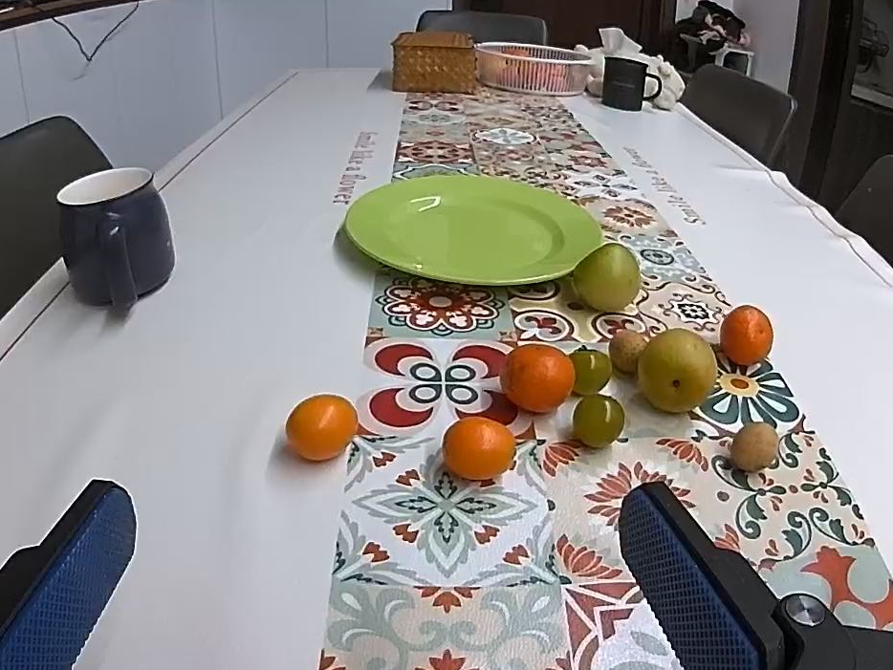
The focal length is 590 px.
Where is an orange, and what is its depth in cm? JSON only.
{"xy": [322, 421], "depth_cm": 28.2}
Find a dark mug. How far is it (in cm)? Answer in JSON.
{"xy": [115, 227], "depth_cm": 37.6}
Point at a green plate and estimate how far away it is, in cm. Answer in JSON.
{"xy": [449, 227], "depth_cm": 51.9}
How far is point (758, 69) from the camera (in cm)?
181.2
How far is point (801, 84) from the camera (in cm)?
155.9
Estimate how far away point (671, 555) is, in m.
0.086
